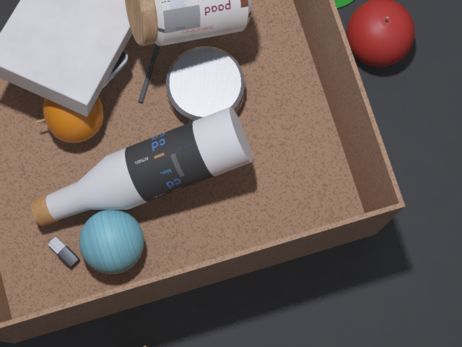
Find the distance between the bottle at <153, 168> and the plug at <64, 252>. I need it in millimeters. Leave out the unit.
144
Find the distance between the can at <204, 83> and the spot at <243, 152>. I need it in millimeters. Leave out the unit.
120
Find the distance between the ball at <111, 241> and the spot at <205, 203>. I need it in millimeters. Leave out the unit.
124
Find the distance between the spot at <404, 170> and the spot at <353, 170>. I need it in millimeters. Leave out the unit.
62
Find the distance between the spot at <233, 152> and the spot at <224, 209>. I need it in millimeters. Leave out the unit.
108
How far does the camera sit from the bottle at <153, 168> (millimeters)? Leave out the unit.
901
